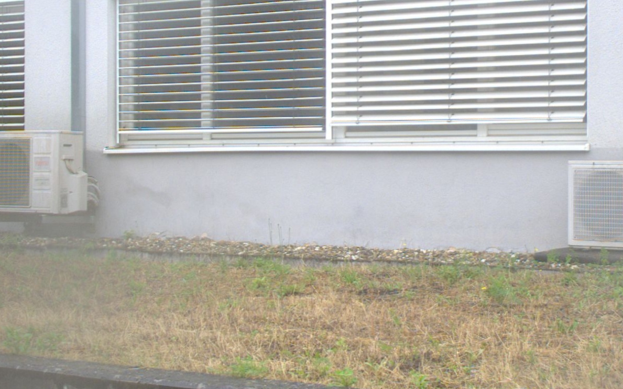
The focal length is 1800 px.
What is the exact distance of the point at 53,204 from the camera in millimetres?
13759

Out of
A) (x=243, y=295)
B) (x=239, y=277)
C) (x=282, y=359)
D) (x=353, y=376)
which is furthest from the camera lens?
(x=239, y=277)

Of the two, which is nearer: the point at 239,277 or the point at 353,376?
the point at 353,376

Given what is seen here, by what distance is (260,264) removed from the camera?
11827 mm

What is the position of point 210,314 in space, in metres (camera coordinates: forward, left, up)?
(8.99, 0.51, -0.60)

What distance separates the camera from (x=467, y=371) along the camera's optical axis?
21.3 ft

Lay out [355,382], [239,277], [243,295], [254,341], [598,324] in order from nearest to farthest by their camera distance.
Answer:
[355,382] < [254,341] < [598,324] < [243,295] < [239,277]

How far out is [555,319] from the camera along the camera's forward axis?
8539 millimetres

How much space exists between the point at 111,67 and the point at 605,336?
711cm

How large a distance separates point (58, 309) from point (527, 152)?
362 centimetres

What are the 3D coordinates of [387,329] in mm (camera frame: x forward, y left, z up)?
(8169, -347, -610)

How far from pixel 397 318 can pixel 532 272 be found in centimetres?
234

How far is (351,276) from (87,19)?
4383mm

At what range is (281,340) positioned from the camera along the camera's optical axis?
24.2 feet

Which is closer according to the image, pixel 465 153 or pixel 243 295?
pixel 243 295

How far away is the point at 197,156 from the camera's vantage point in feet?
44.2

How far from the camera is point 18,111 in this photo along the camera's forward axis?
1479 cm

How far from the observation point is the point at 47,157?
13.8 meters

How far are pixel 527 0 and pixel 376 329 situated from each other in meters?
4.37

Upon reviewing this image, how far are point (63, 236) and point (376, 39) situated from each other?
3288 mm

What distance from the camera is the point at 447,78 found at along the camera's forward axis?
13484mm

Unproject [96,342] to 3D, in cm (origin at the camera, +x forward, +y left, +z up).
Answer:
(724, 87, -59)

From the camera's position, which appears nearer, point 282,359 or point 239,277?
point 282,359
